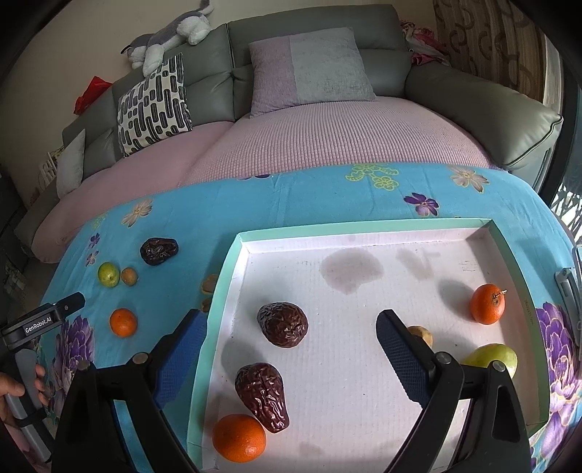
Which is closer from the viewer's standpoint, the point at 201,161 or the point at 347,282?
the point at 347,282

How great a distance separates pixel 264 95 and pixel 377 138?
1.380 feet

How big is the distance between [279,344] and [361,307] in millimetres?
76

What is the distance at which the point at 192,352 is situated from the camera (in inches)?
3.49

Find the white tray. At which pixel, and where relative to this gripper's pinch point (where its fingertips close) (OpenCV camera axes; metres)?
(233, 277), offset (-0.056, -0.011, 0.081)

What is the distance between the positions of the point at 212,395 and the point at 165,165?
605 millimetres

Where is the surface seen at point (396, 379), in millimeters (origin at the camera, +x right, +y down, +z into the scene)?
(81, 98, 134)

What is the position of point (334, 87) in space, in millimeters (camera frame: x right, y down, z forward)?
(134, -488, 532)

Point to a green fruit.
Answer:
(491,357)

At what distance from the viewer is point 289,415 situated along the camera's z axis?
0.436 ft

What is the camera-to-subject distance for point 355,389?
13.8 centimetres

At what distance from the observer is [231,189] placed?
0.339 metres

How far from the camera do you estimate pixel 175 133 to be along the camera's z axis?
69.5cm

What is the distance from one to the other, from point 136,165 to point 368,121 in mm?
727

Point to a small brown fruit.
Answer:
(422,335)

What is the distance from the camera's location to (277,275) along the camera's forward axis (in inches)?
8.58

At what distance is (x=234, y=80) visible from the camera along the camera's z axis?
72.1 centimetres

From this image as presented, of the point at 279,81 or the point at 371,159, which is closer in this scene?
the point at 371,159

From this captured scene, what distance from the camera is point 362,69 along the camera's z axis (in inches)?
20.12

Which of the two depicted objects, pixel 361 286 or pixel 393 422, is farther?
pixel 361 286
